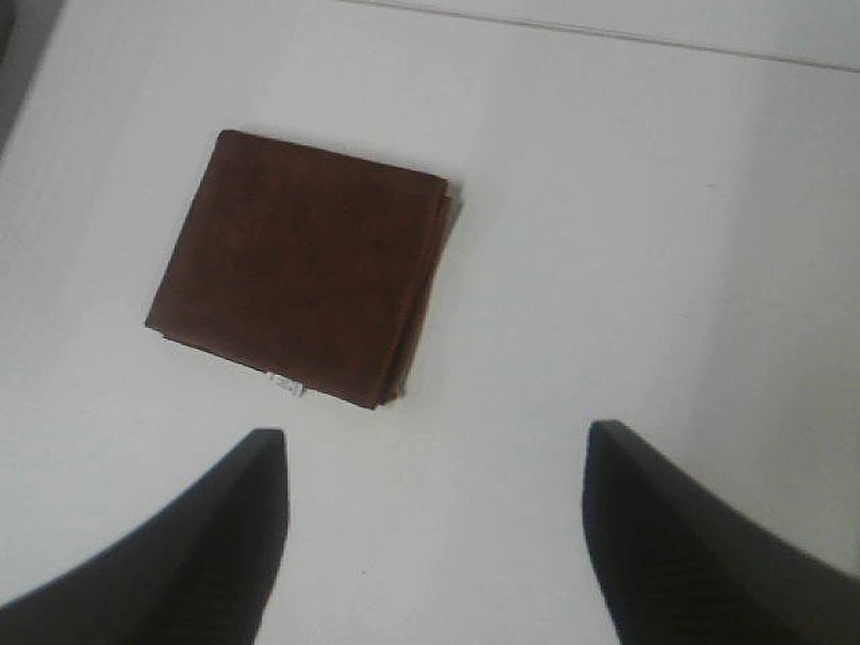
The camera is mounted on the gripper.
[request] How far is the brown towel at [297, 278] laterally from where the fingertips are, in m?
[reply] left: 0.077 m
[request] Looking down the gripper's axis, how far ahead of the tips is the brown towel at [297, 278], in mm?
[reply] approx. 298 mm
